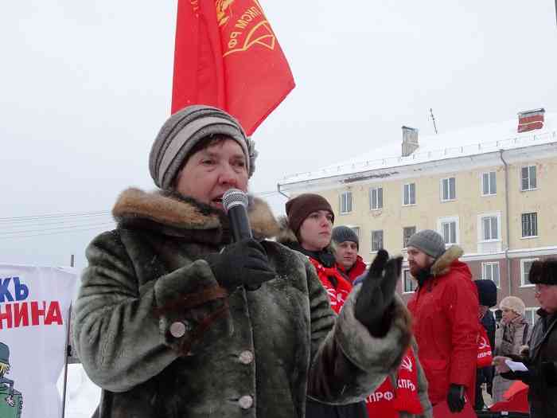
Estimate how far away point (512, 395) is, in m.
6.77
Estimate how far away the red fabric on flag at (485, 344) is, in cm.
584.8
